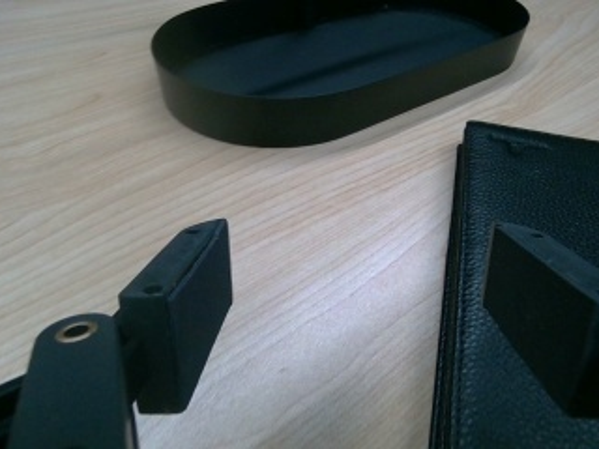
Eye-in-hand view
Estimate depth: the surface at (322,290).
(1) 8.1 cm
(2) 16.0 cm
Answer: (2) 16.0 cm
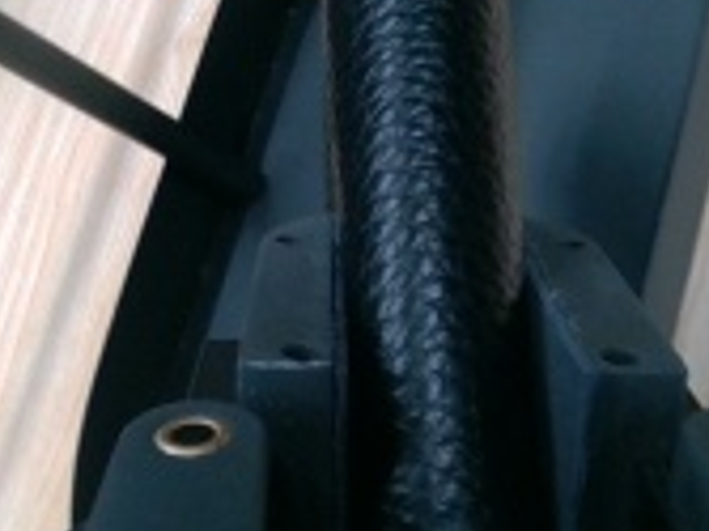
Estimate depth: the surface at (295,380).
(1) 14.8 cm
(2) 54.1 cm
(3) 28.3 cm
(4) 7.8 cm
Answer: (4) 7.8 cm
